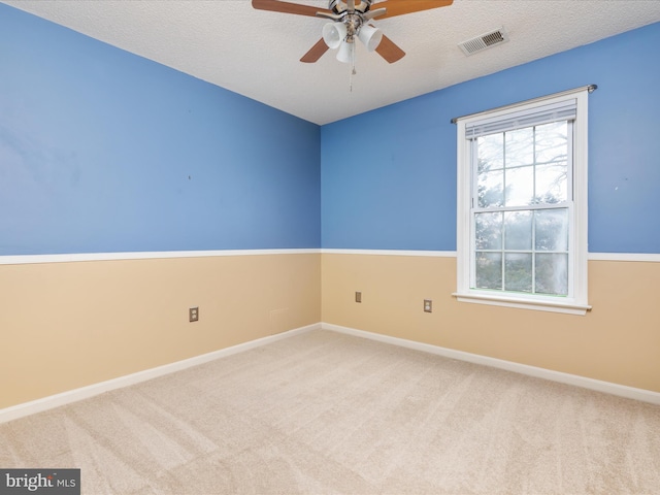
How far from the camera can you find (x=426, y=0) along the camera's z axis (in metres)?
1.61

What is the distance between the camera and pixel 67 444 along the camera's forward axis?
1.74 m

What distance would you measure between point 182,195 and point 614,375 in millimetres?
3690

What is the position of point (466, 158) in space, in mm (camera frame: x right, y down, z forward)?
(1285, -839, 3025)

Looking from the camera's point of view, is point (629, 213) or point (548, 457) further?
point (629, 213)

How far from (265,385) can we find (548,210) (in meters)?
2.69

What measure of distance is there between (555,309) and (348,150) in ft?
8.69

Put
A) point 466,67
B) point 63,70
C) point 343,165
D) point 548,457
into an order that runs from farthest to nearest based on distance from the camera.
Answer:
1. point 343,165
2. point 466,67
3. point 63,70
4. point 548,457

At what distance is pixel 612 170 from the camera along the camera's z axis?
7.72 ft

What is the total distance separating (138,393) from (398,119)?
3.41 meters

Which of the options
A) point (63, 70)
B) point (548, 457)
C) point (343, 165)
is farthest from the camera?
point (343, 165)

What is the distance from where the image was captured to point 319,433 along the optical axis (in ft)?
6.07

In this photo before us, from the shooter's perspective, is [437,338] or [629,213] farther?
[437,338]

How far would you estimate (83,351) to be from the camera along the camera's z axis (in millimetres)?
2293

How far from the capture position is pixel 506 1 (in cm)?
199

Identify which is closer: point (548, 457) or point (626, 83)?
point (548, 457)

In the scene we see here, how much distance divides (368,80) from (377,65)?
277mm

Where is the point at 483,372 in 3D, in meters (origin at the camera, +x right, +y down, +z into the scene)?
(1.30, 1.06, 2.72)

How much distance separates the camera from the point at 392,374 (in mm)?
2678

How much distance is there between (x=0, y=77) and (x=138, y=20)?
0.90 metres

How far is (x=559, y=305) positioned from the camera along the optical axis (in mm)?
2525

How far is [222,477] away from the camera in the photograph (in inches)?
59.2

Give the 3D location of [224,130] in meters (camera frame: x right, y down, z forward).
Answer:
(-1.03, -1.14, 3.13)
